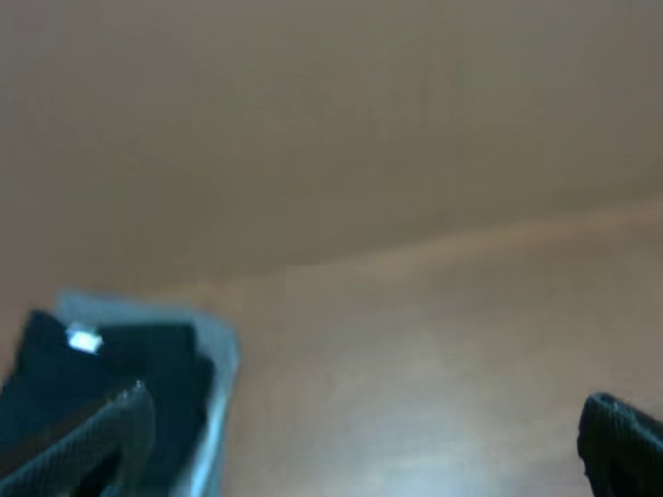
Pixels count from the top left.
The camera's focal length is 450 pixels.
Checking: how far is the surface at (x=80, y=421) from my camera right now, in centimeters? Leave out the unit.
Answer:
7.7
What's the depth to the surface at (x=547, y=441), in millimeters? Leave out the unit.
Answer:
561
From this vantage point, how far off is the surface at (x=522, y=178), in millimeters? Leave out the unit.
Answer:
814
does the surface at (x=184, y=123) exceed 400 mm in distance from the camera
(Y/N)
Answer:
Y.
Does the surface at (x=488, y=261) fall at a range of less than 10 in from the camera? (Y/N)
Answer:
N.
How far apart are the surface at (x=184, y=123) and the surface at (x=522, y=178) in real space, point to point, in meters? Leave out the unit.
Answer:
0.590
